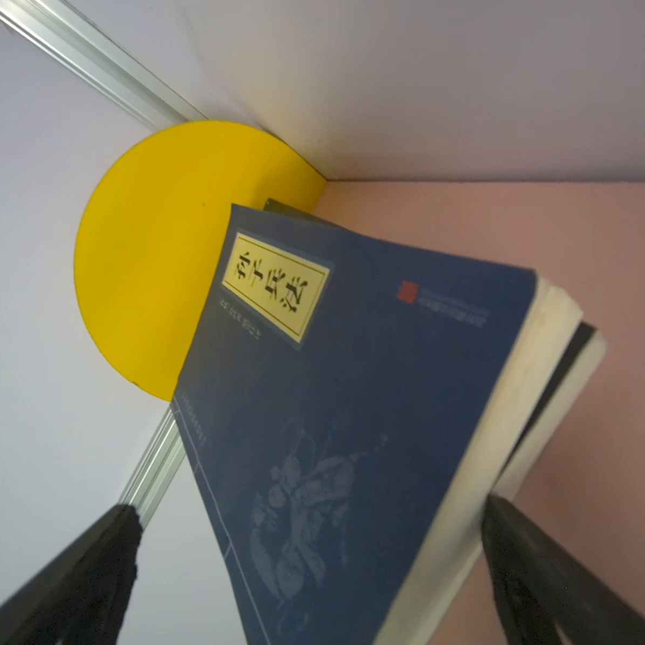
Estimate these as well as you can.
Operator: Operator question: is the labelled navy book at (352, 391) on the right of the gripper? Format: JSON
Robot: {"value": true}
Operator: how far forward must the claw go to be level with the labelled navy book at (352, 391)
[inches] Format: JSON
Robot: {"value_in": 1.0}
